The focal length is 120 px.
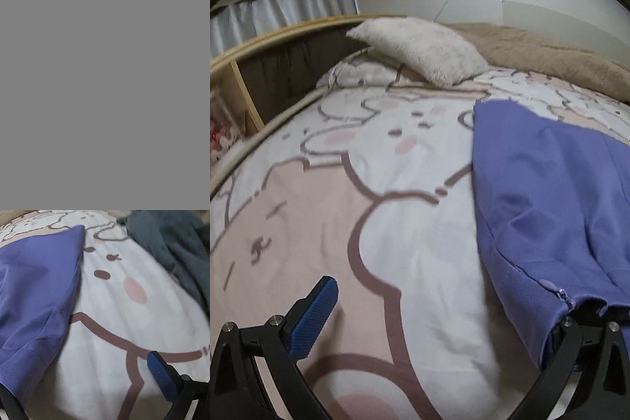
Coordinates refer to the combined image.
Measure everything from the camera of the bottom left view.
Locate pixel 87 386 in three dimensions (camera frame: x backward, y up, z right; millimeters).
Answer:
(-99, -68, -16)

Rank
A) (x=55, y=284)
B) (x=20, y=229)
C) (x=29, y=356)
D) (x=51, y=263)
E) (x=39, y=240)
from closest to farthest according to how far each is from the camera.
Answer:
1. (x=29, y=356)
2. (x=55, y=284)
3. (x=51, y=263)
4. (x=39, y=240)
5. (x=20, y=229)

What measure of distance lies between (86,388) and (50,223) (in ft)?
1.62

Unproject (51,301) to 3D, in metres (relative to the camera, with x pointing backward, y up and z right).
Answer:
(-0.141, 0.017, -0.067)

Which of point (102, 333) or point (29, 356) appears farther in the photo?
point (102, 333)

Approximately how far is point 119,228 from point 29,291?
28.9cm

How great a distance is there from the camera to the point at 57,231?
0.874 ft

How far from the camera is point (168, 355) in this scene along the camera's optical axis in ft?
0.38

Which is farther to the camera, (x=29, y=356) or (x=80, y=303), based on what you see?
(x=80, y=303)

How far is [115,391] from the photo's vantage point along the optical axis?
9.8 centimetres

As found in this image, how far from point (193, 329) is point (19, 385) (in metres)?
0.20

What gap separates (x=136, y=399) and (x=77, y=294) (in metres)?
0.14

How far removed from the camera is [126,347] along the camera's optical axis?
12.1 centimetres

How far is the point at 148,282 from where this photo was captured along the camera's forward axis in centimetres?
17.0

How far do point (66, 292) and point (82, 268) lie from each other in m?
0.06

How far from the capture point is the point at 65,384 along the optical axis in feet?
0.32

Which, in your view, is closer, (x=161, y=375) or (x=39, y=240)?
(x=161, y=375)

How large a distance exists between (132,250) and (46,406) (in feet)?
0.91

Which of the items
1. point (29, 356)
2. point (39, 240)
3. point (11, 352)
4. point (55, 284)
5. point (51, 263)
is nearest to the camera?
point (29, 356)

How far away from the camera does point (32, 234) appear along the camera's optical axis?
270 mm

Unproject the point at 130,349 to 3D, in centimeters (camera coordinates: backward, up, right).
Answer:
(-12.0, -3.6, 2.7)

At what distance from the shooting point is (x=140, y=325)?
0.13m

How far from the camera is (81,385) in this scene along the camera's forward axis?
99 millimetres
